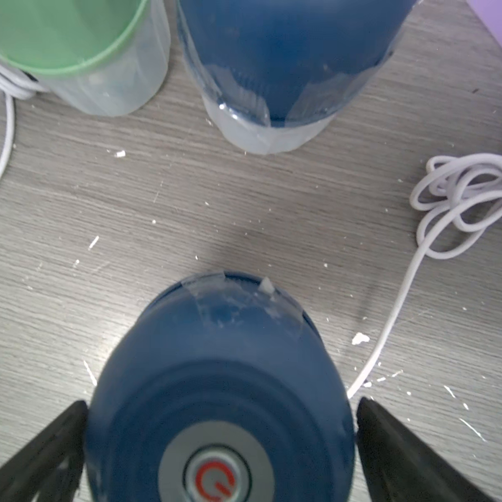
Is the mint green grinder at (93,47) still farther away than 20 centimetres along the line the tool tip is pointing? (yes/no)
Answer: No
Is the target, the mint green grinder at (93,47), left or right of where the fingers are?
Answer: Left
On the wrist camera, does the arm need to shift up or down to be pointed dead at the mint green grinder at (93,47)?
Answer: Up
